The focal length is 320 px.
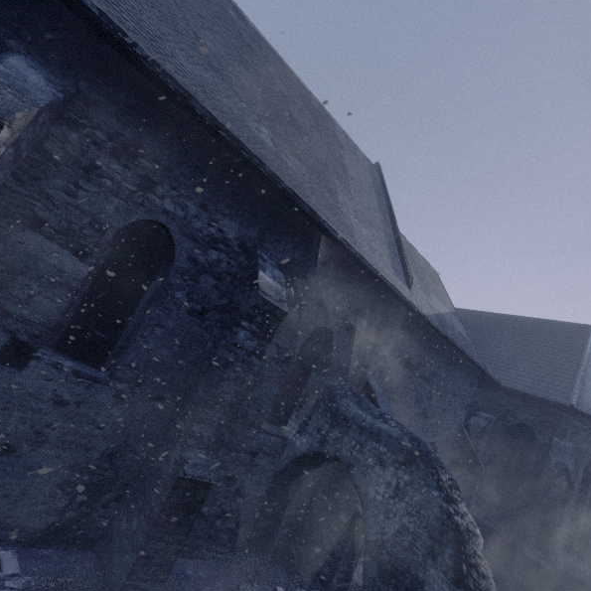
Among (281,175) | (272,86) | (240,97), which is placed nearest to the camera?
(281,175)

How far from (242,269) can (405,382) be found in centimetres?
675

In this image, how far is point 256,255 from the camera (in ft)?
20.2

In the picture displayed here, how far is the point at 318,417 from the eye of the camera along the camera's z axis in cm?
694

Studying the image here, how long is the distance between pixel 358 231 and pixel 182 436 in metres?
6.33

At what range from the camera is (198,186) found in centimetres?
567

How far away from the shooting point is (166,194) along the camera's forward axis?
5.38 meters

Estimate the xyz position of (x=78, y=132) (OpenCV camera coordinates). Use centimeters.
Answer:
(-320, -241, 463)

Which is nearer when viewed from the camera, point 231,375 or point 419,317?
point 231,375

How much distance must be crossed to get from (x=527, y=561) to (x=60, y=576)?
12.7 m

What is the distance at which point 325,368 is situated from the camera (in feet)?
25.5

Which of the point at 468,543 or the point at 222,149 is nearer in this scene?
the point at 468,543

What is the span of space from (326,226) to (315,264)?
0.93 m

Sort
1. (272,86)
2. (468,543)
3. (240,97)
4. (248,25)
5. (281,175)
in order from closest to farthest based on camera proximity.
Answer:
(468,543) < (281,175) < (240,97) < (272,86) < (248,25)

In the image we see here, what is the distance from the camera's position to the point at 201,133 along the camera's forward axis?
5.63 meters

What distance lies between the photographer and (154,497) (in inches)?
183

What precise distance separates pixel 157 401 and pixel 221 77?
6.61 metres

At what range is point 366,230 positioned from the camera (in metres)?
9.07

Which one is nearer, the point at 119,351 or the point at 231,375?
the point at 231,375

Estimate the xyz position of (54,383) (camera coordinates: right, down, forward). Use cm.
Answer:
(-365, 133, 468)

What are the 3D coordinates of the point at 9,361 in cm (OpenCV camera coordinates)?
(-405, 92, 437)

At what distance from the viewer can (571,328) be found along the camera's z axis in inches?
618

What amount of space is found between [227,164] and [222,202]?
0.71 m
